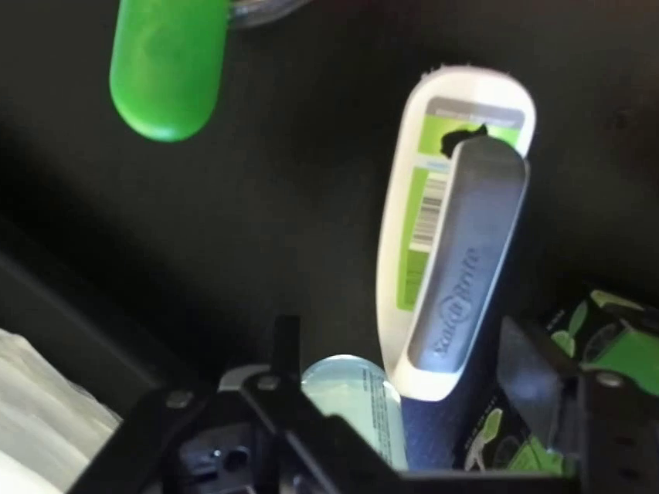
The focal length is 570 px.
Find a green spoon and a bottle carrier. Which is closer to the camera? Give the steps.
Green spoon: at (166, 70), depth ≈ 11.3 cm
Bottle carrier: at (653, 363), depth ≈ 17.4 cm
Compare the depths: 11.3 < 17.4
Answer: green spoon
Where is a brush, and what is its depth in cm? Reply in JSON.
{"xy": [467, 255], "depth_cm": 14.8}
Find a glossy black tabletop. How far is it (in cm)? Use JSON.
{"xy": [282, 225], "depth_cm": 22.0}
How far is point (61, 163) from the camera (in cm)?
21.4
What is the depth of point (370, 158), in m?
0.206
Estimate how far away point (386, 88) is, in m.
0.193
